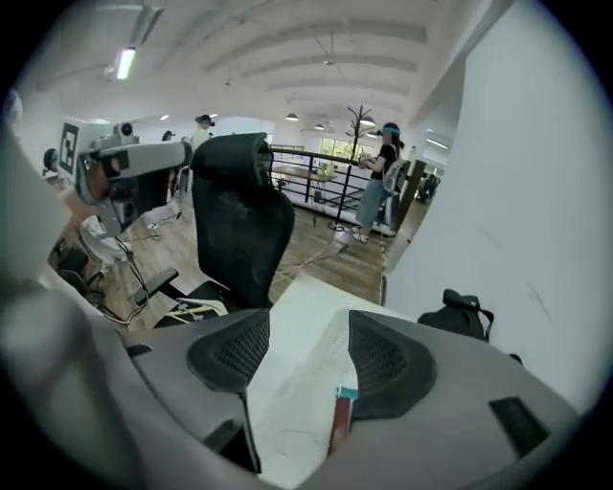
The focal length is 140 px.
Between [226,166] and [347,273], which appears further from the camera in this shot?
[347,273]

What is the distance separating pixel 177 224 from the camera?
1.875 m

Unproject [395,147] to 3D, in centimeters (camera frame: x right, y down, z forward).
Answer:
(95.0, -101.2, 128.8)

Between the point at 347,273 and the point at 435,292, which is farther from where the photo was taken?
the point at 347,273

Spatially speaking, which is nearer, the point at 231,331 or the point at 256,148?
the point at 231,331

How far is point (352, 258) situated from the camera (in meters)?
1.717

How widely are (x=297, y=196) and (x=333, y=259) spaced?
5.299ft

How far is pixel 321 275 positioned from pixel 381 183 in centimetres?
123.8

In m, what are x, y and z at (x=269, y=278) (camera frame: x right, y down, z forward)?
(-0.135, 0.132, 0.496)

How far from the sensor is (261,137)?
0.323 m

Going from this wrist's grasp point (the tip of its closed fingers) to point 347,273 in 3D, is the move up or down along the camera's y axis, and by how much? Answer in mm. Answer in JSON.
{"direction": "down", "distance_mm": 298}

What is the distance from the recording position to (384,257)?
1800 mm

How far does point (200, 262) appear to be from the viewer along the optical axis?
629 mm

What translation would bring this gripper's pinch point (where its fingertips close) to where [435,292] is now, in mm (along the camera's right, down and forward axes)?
(611, 193, 432)

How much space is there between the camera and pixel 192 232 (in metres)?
1.778

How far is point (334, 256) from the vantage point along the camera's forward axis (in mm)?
1710

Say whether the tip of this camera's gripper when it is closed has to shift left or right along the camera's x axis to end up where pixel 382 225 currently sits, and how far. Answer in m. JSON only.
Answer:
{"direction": "right", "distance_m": 1.287}

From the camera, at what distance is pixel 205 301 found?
0.603m

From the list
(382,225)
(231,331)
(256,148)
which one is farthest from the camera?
(382,225)

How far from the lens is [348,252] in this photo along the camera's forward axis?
181.5 cm

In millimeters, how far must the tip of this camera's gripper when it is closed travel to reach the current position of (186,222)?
2705

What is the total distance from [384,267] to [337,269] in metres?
0.625

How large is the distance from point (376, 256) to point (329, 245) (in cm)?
64.3

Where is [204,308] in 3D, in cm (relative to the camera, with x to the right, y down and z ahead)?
(-49.7, 32.8, 57.8)

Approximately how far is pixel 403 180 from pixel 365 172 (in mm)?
799

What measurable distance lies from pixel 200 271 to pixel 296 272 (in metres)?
1.004

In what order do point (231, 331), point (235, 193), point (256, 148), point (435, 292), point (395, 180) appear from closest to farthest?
point (231, 331) < point (256, 148) < point (235, 193) < point (435, 292) < point (395, 180)
